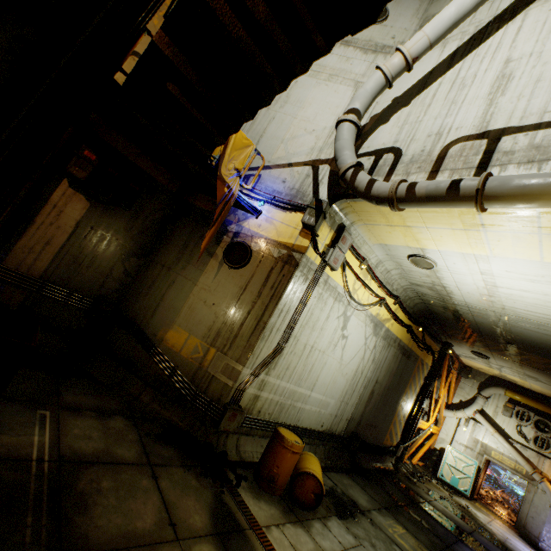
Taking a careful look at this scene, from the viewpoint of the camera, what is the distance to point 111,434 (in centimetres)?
533

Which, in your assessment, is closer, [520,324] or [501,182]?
[501,182]

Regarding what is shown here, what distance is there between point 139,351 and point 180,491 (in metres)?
3.71

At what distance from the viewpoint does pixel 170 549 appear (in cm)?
375

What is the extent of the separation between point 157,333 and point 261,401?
3.38 m

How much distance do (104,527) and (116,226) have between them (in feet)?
21.3

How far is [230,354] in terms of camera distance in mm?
7008

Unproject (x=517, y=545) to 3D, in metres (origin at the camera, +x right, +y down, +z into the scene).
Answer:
(10.65, 11.86, 12.11)

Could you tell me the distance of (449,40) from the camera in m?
7.50

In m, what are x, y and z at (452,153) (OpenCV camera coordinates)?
(3.67, -2.53, 5.71)

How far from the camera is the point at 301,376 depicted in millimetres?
8289

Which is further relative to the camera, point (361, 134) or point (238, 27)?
point (361, 134)

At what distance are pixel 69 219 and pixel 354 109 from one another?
7.64 meters

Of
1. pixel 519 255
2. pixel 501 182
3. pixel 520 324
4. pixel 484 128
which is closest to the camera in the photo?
pixel 501 182

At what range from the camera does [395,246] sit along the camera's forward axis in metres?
8.43

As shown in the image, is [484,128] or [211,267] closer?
[484,128]

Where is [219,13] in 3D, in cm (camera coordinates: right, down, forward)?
(-88, -417, 439)

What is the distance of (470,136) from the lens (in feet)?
18.5

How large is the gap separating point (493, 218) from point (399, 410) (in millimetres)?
11031

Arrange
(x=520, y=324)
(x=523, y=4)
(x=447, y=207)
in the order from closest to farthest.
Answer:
(x=447, y=207), (x=523, y=4), (x=520, y=324)

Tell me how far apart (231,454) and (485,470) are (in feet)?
63.0

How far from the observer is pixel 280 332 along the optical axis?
7391mm

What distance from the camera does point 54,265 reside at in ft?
22.7
